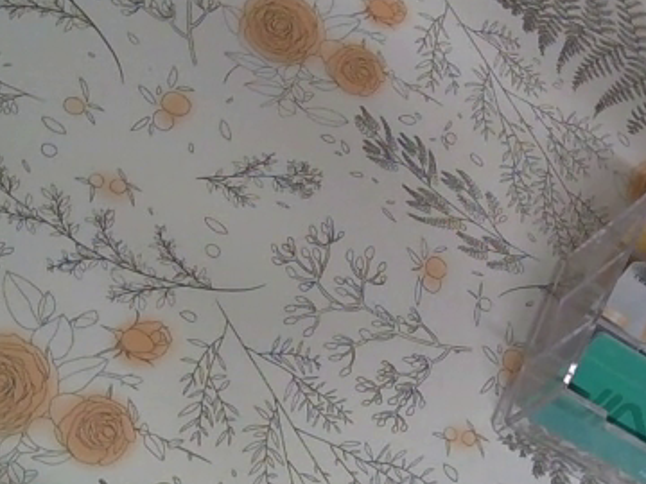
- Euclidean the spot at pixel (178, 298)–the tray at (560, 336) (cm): 16.6
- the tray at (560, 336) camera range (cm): 29.9
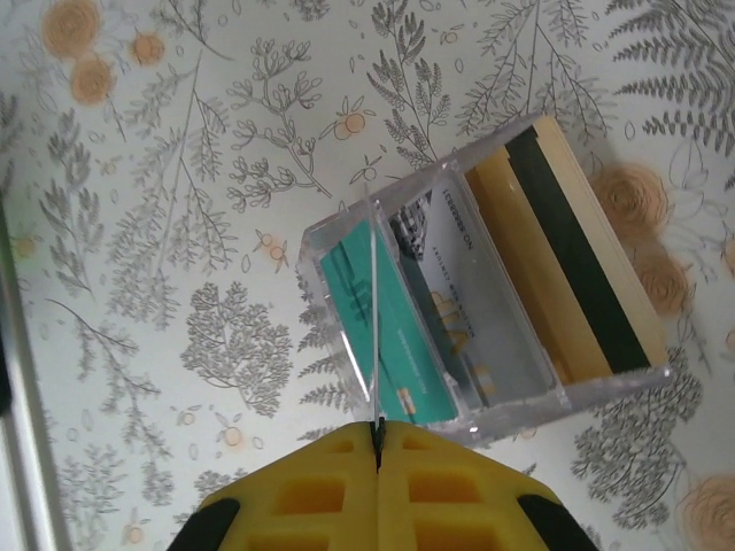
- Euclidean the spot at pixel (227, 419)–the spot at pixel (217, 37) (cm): 21.1
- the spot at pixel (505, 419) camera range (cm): 16.5
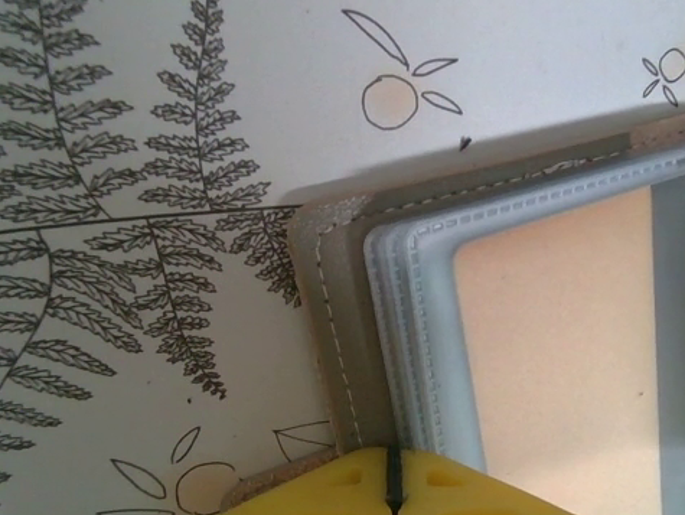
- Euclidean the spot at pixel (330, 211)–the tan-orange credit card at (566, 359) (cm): 4.5
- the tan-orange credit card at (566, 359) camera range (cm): 8.9
